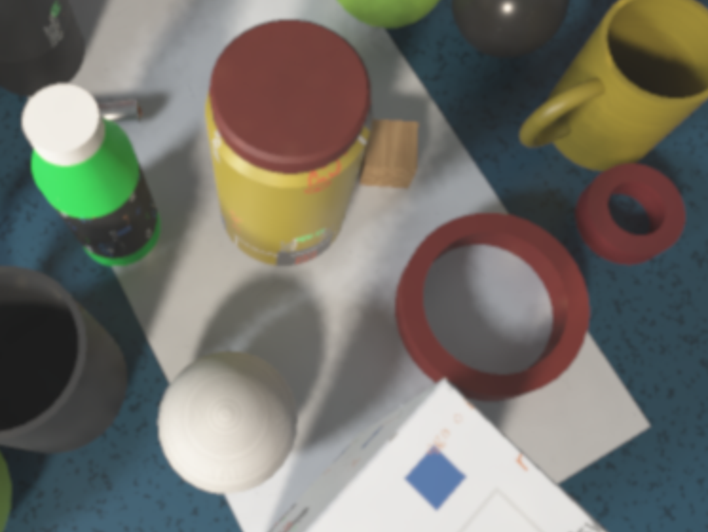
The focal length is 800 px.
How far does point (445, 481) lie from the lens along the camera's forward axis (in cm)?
21.3

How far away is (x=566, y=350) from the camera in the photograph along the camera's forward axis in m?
0.423

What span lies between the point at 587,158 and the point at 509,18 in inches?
3.68

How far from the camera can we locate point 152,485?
15.96 inches

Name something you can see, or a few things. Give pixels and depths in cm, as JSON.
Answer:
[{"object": "mug", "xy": [14, 360], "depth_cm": 41.0}]

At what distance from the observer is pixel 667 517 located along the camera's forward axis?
0.430 metres

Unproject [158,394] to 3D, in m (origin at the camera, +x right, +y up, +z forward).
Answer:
(-0.103, -0.068, 0.418)

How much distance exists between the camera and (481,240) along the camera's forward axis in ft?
1.478

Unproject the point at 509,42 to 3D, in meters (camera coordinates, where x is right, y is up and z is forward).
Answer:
(0.088, 0.126, 0.453)

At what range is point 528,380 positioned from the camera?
41.7 cm

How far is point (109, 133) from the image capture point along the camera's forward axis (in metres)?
0.330

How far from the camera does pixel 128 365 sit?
0.420 m
